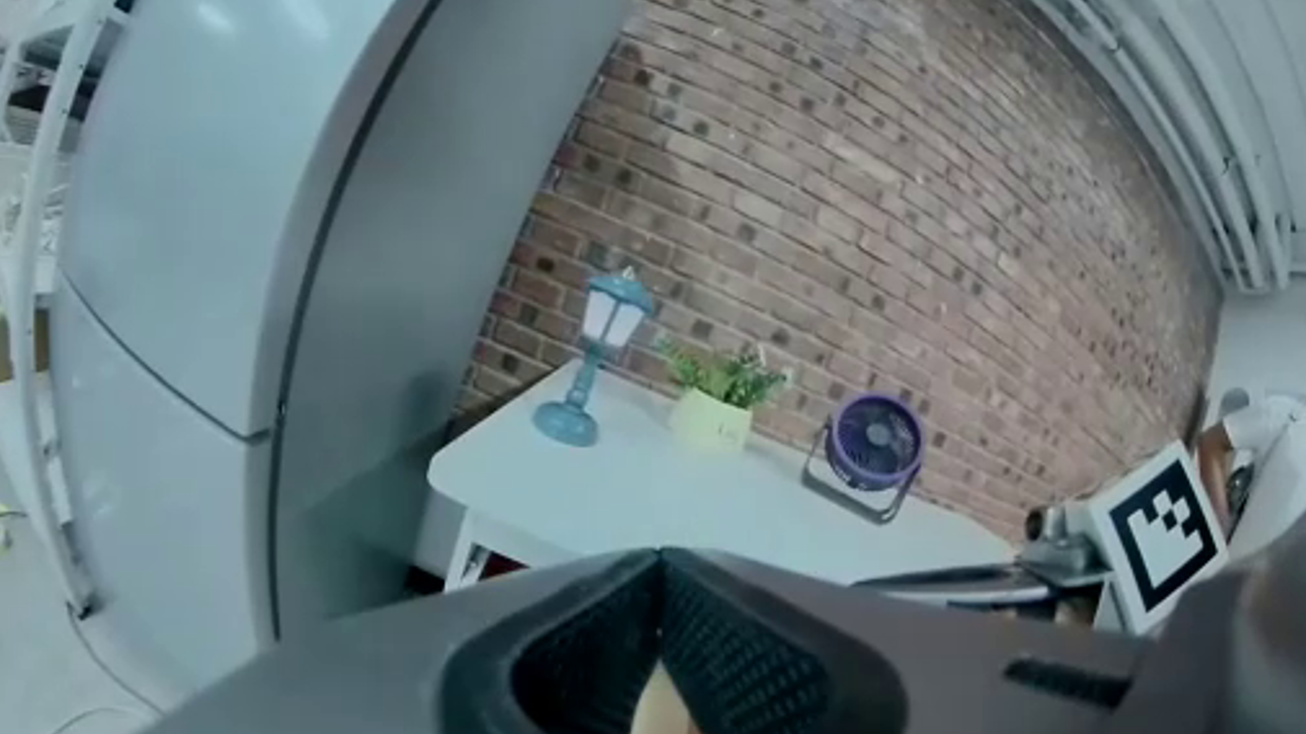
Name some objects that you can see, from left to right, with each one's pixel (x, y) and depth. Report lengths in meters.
blue lantern lamp: [616, 303], 0.371 m
potted green plant: [720, 396], 0.594 m
purple fan: [872, 443], 0.551 m

